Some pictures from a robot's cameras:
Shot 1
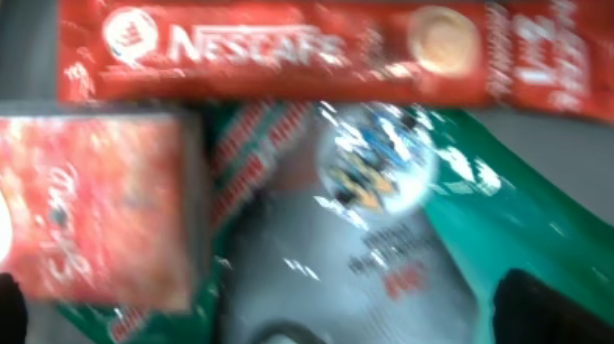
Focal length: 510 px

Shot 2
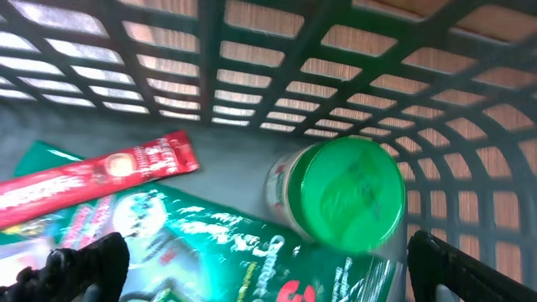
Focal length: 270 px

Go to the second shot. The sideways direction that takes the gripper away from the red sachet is right.
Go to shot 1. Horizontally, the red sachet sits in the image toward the right.
